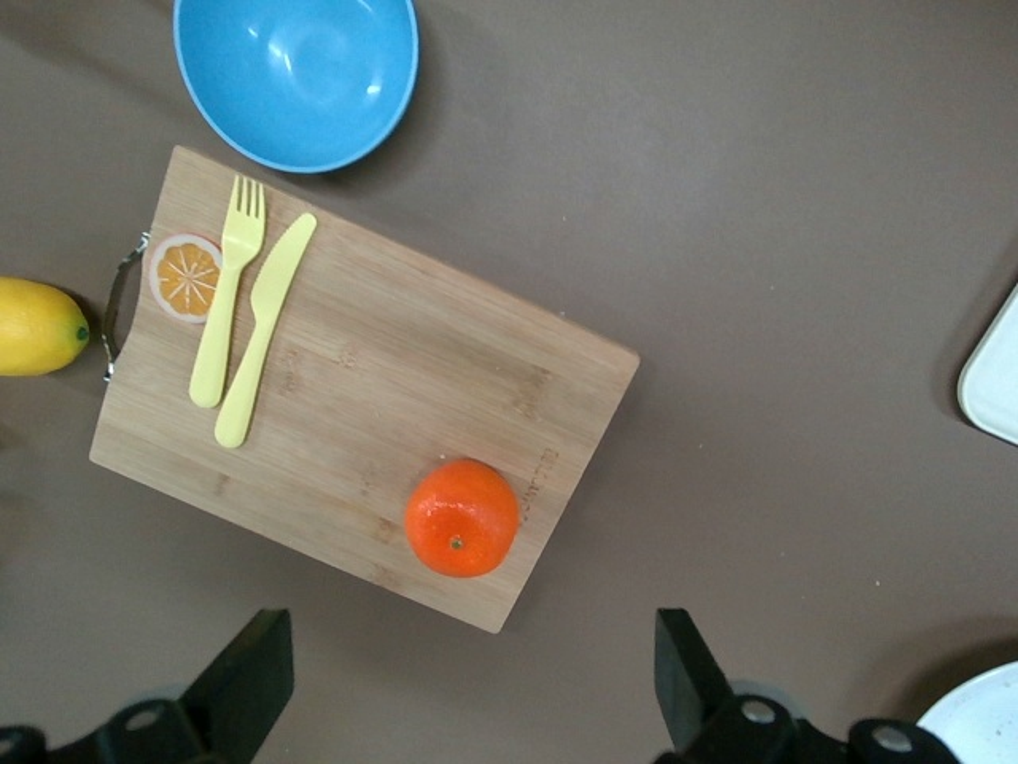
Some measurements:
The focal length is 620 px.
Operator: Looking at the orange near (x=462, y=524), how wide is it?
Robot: Approx. 7.3cm.
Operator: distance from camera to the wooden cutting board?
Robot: Approx. 41.7cm.
